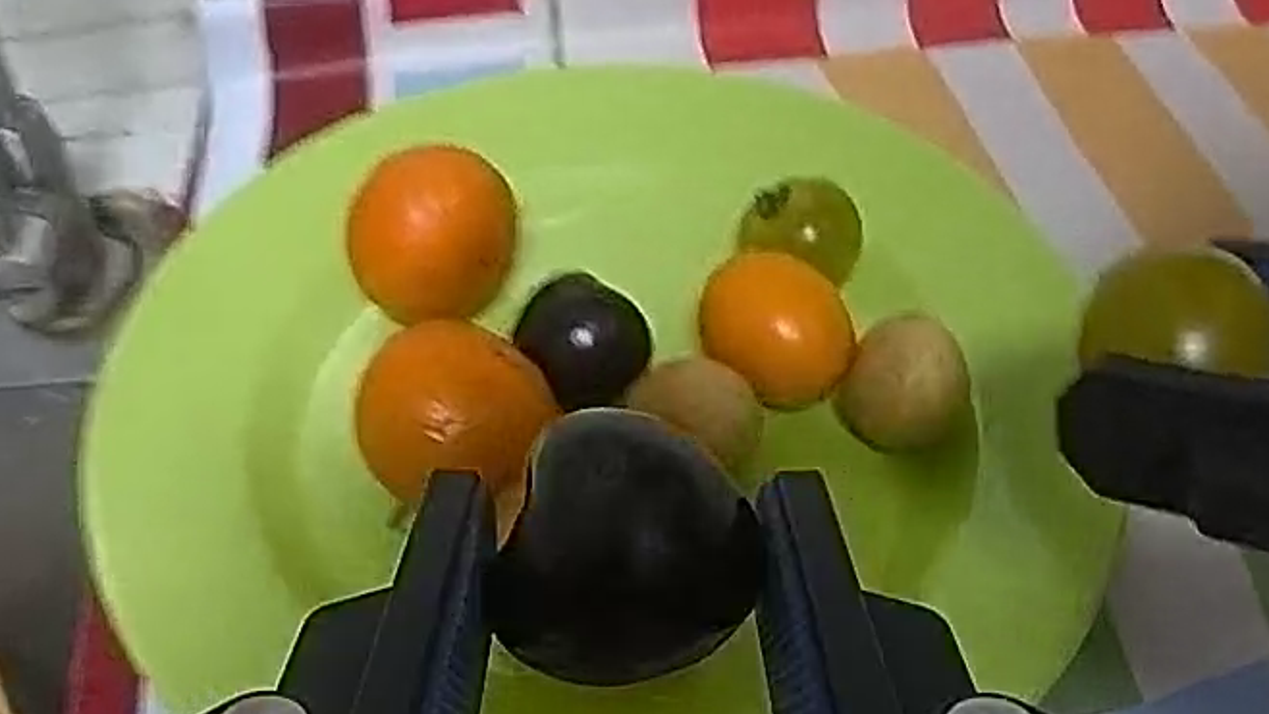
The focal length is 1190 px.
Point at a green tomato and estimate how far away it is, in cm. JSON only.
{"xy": [805, 224], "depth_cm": 26.7}
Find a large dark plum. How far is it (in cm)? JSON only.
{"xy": [623, 572], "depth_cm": 10.3}
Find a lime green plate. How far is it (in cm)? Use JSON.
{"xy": [236, 554], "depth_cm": 21.6}
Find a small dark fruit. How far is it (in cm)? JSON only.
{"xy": [583, 340], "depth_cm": 24.3}
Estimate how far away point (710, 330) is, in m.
0.25
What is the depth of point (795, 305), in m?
0.24
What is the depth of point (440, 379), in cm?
21.7
